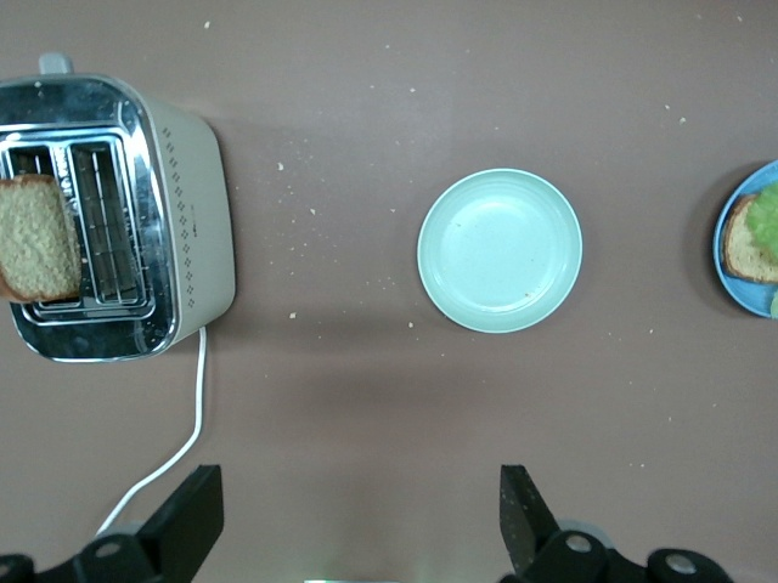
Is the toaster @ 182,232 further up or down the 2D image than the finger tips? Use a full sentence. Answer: The toaster @ 182,232 is further up in the 2D image.
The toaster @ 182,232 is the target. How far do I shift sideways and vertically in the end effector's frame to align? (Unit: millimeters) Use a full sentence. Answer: The alignment correction needed for the toaster @ 182,232 in the gripper's own frame is 184 mm left and 97 mm up.
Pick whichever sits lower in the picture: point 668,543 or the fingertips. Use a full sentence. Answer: Point 668,543 is lower in the picture.
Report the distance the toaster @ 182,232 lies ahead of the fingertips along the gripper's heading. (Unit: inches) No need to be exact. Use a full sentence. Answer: The forward distance from the fingertips along the approach axis to the toaster @ 182,232 is 11 in.
